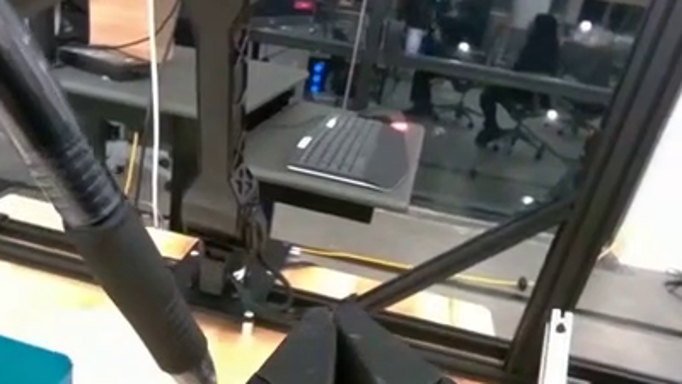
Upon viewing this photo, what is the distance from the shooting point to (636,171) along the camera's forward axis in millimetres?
539

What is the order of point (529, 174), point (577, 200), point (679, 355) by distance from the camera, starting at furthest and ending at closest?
1. point (529, 174)
2. point (679, 355)
3. point (577, 200)

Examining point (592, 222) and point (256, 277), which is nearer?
point (592, 222)

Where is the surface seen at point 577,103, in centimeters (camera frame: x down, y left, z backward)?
(-52.1, -139.9, -353.6)

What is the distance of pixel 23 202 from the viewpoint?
79.0 cm

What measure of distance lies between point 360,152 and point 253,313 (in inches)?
21.08

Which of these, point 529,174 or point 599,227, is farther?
point 529,174

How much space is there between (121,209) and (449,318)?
2.289 ft

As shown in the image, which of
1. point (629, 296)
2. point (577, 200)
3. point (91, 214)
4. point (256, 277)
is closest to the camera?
point (91, 214)

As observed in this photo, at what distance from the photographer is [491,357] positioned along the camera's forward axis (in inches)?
25.83

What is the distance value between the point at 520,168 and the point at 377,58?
3.731ft

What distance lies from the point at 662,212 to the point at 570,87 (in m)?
0.92

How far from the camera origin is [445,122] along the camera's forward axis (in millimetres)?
3596

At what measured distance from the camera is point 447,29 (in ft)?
11.29

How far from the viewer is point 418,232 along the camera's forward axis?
10.134 feet

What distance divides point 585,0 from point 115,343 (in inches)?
136.93

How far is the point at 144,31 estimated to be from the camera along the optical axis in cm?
116.5

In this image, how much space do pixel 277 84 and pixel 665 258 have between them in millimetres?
2653

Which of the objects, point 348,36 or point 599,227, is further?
point 348,36

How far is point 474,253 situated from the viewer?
57.5cm

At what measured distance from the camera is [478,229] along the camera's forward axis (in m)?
3.29

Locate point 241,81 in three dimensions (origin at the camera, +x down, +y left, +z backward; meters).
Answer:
(-0.101, 0.093, -0.511)

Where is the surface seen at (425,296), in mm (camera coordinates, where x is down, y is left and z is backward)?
(147, -116, -784)
